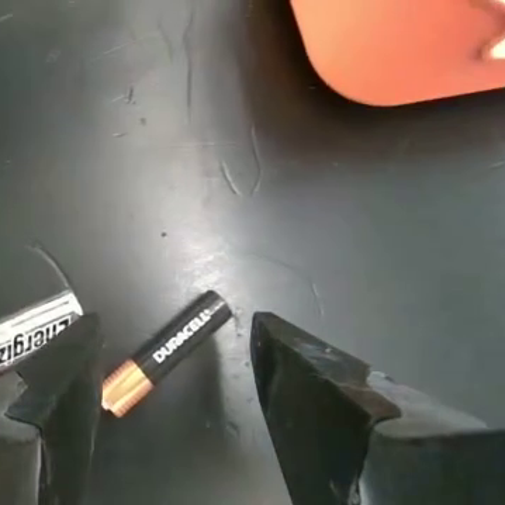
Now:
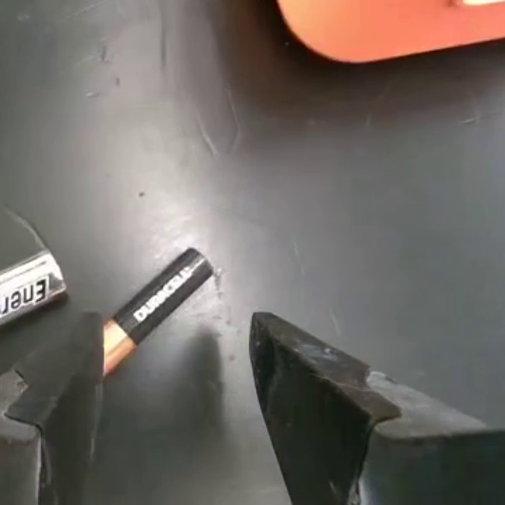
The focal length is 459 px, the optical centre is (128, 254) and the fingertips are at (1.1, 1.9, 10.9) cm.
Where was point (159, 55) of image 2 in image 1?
[185, 96]
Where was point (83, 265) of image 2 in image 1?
[105, 304]
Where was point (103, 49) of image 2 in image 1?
[129, 90]
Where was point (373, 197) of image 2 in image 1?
[396, 240]
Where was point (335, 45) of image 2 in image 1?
[360, 89]
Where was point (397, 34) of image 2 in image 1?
[422, 79]
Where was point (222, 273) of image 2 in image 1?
[242, 314]
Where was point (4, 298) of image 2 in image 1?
[28, 337]
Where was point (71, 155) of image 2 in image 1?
[95, 194]
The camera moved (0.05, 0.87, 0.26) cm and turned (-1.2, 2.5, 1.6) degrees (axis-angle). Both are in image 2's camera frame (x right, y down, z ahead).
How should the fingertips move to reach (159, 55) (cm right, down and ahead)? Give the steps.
Same point in image 1: (185, 96)
Lens distortion: small
With the camera's turn undone = (185, 96) rotated by (1.2, -2.5, -1.6) degrees = (161, 85)
Shift in y = 85 − 55 = 30 px
Pixels from centre = 85 − 254 = -169 px
Depth = (focal length × move down − pixels from centre × move ahead) ÷ shift = (459 × 0.87 − (-169) × 0.26) ÷ 30 = (399.33 − (-43.94)) ÷ 30 = 443.27 ÷ 30 = 14.8 cm
Right of the camera = (x − centre x) × depth ÷ focal length = (159 − 128) × 14.8 ÷ 459 = 1.0 cm
Down from the camera = (y − centre y) × depth ÷ focal length = (55 − 254) × 14.8 ÷ 459 = -6.4 cm
Offset = (right, down, depth) − fingertips = (1.0, -6.4, 14.8) − (1.1, 1.9, 10.9) = (-0.1, -8.3, 3.9) cm
Between the fingers? no
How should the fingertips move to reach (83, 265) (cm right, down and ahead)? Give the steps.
Same point in image 1: (105, 304)
Lens distortion: small
With the camera's turn undone = (105, 304) rotated by (1.2, -2.5, -1.6) degrees = (86, 295)
Shift in y = 295 − 265 = 30 px
Pixels from centre = 295 − 254 = 41 px
Depth = (focal length × move down − pixels from centre × move ahead) ÷ shift = (459 × 0.87 − 41 × 0.26) ÷ 30 = (399.33 − 10.66) ÷ 30 = 388.67 ÷ 30 = 13.0 cm
Right of the camera = (x − centre x) × depth ÷ focal length = (83 − 128) × 13.0 ÷ 459 = -1.3 cm
Down from the camera = (y − centre y) × depth ÷ focal length = (265 − 254) × 13.0 ÷ 459 = 0.3 cm
Offset = (right, down, depth) − fingertips = (-1.3, 0.3, 13.0) − (1.1, 1.9, 10.9) = (-2.4, -1.6, 2.1) cm
Between the fingers? no
